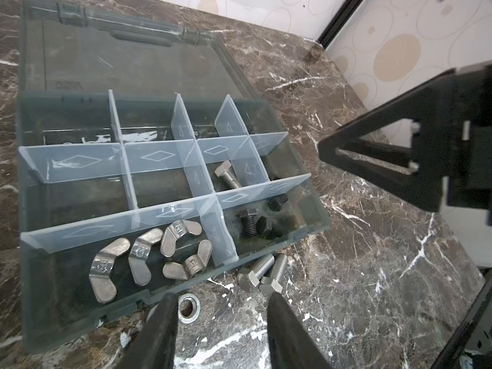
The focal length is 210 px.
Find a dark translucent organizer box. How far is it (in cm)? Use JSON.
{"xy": [32, 291], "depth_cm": 14.0}
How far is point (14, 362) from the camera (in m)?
0.152
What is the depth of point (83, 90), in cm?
26.9
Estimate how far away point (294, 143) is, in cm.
39.0
